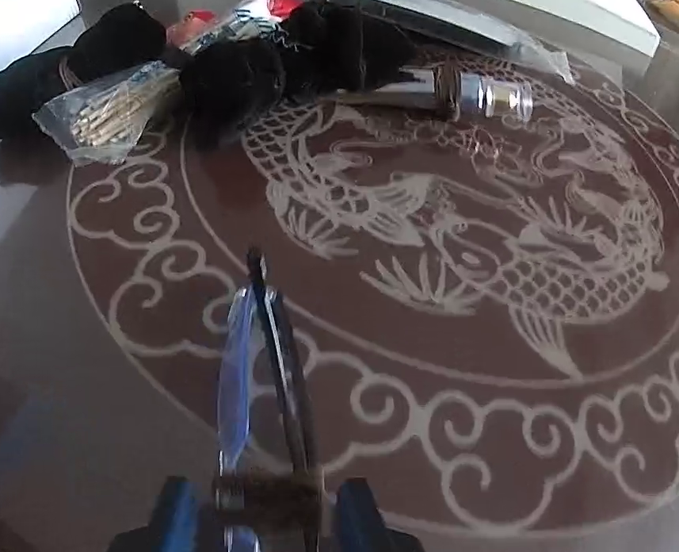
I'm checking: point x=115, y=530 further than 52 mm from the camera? yes
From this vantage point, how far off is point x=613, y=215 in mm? about 209 mm
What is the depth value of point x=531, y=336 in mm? about 168 mm
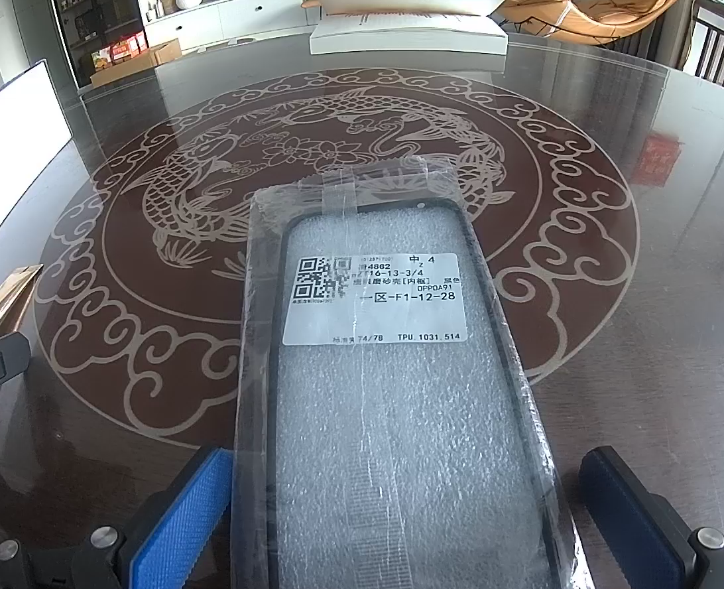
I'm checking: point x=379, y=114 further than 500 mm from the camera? no
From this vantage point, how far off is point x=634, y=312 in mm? about 139 mm
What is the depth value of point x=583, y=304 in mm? about 143 mm
